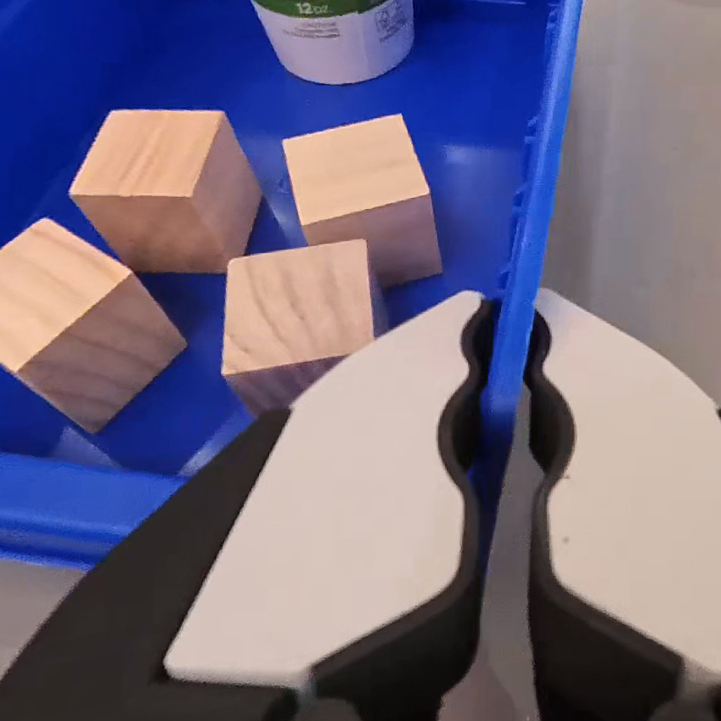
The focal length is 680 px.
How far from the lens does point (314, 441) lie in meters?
0.093

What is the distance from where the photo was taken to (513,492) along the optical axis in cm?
19.2

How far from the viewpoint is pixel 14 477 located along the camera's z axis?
15.7cm

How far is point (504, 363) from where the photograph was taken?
0.109 metres

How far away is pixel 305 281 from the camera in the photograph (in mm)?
194
